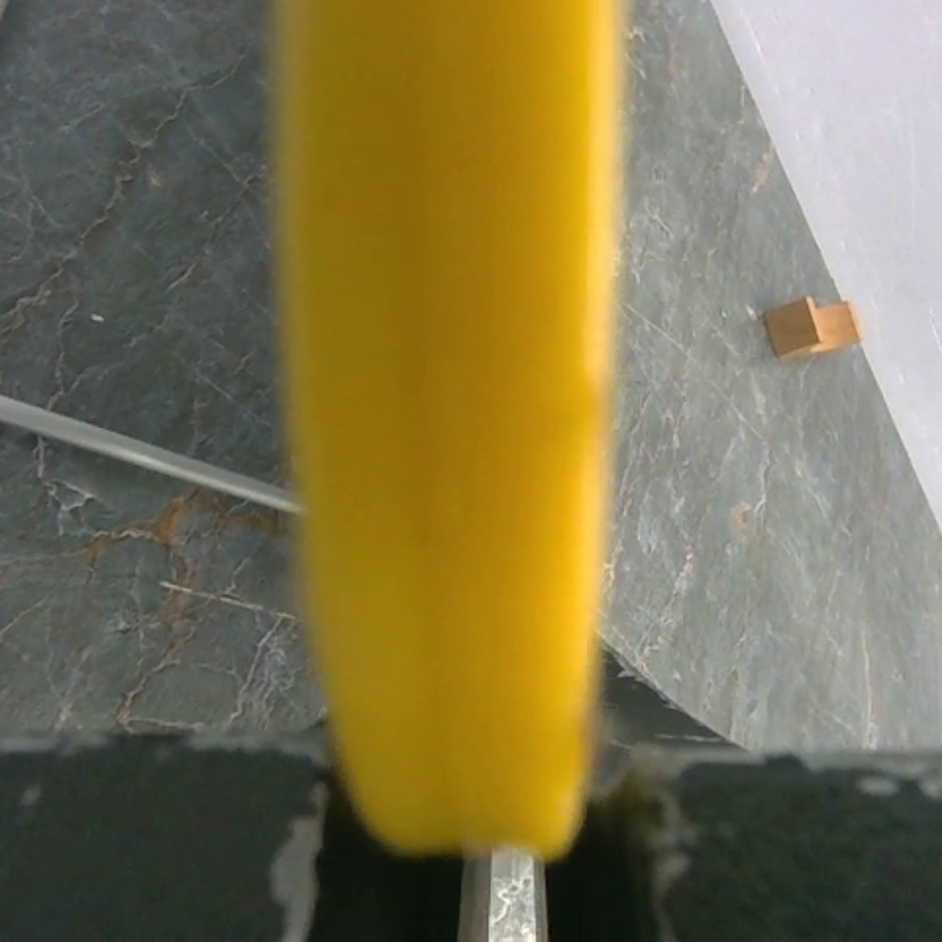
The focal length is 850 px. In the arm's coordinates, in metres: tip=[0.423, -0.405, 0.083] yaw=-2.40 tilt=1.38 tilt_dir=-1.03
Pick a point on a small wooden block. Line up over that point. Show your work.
Small wooden block: pixel (811, 328)
Spot straight below the gripper: (293, 641)
Gap right in the image ≈ 0.275 m
Gap up in the image ≈ 0.202 m
Image right, in the arm's axes = (cos(yaw), sin(yaw)) = (cos(-2.40), sin(-2.40)) = (-0.737, -0.675)
Image up, in the arm's axes = (-sin(yaw), cos(yaw)) = (0.675, -0.737)
Move = gap right · image right + gap up · image up = 0.275 · (-0.737, -0.675) + 0.202 · (0.675, -0.737) = (-0.066, -0.334) m
New position = tip + move = (0.423, -0.405) + (-0.066, -0.334) = (0.357, -0.739) m
Distance to move = √((-0.066)² + (-0.334)²) = 0.340 m
Lined up to begin with (within 0.02 m)? 0.340 ≥ 0.02, so no
